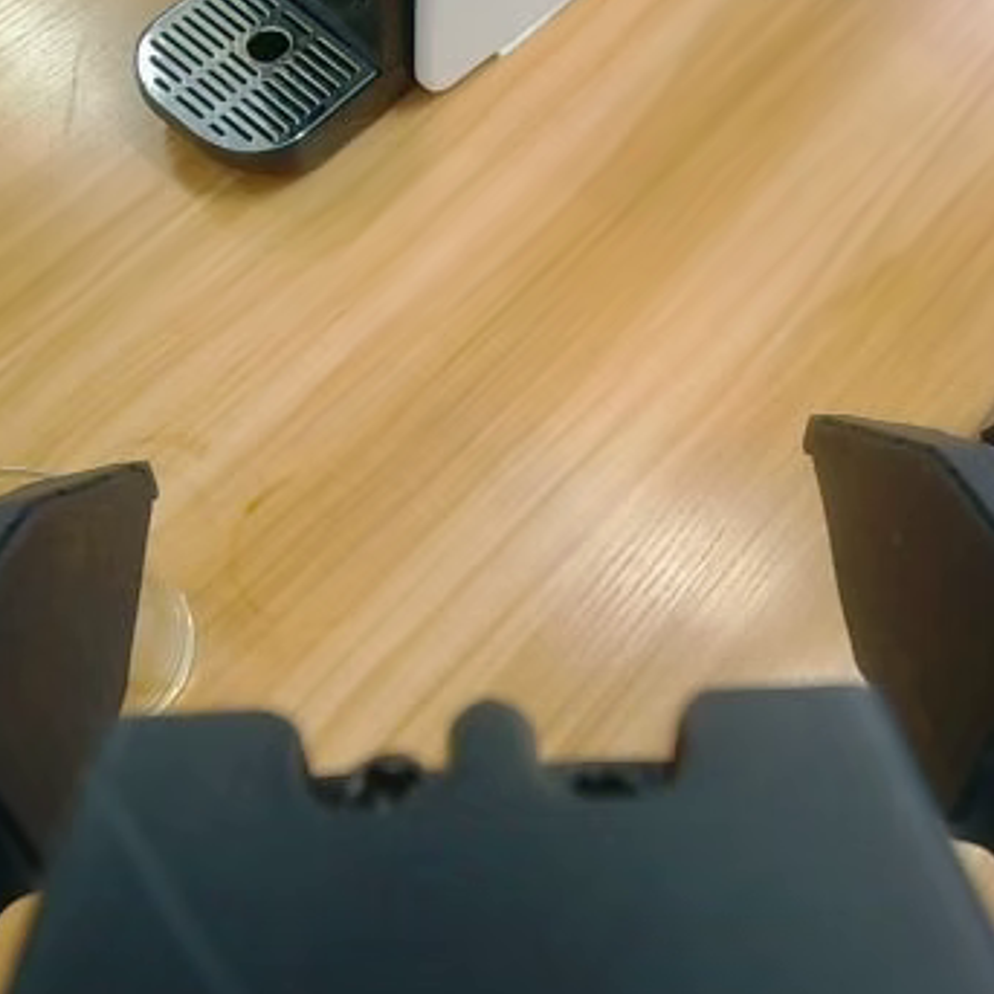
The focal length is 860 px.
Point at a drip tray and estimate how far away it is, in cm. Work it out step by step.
Location: (233, 65)
Edge pixels: (165, 11), (320, 129)
Apparent size = √((320 − 165)² + (129 − 11)²) = 195 px
Physical size ≈ 8.3 cm
Depth = focal length × physical size / apparent size = 860 × 8.3 / 195 = 36.6 cm
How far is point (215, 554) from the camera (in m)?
0.313
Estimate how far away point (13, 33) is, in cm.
37.3
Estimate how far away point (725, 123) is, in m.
0.391
